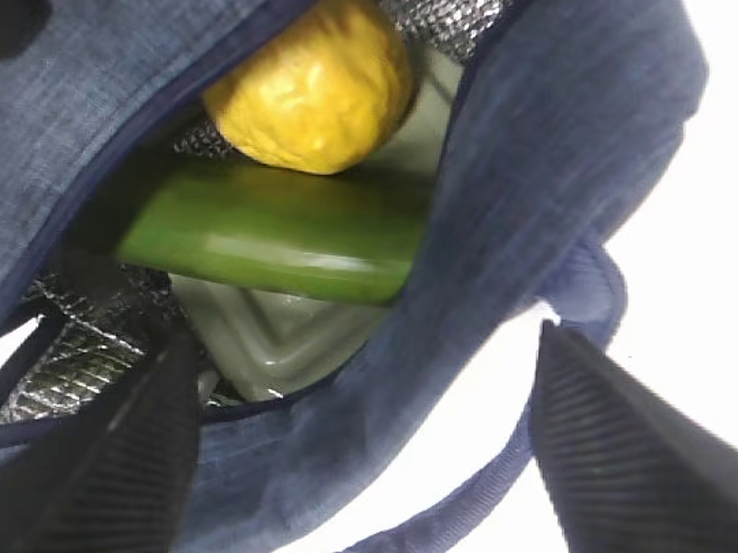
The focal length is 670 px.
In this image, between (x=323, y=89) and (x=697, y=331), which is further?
(x=697, y=331)

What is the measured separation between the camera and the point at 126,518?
0.297ft

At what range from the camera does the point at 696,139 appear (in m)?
0.305

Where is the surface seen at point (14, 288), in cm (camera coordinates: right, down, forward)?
(-7.8, 0.3, 15.0)

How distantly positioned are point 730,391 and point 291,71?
26.0 centimetres

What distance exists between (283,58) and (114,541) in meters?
0.132

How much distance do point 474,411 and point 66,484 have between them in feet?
0.873

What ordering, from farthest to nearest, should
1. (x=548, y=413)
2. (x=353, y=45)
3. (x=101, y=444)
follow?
(x=353, y=45) > (x=548, y=413) > (x=101, y=444)

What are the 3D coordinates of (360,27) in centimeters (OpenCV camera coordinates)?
(-0.2, -7.0, 18.5)

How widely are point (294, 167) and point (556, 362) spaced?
0.127 metres

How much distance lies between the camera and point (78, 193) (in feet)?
0.465

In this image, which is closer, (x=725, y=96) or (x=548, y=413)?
(x=548, y=413)

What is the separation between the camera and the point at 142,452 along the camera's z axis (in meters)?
0.095

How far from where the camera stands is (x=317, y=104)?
0.614ft

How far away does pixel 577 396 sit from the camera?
0.102 m

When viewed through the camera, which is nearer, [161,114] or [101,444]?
[101,444]

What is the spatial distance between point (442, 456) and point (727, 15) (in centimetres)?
24.2

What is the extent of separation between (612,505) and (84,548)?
0.066 m

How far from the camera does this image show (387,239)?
0.205 metres

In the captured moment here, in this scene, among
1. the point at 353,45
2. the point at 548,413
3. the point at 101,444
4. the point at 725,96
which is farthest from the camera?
the point at 725,96

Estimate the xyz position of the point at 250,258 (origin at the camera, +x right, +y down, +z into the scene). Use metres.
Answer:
(-0.037, -0.006, 0.208)

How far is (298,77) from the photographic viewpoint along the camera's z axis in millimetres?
182

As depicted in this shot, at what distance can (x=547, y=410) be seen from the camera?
11.5 centimetres
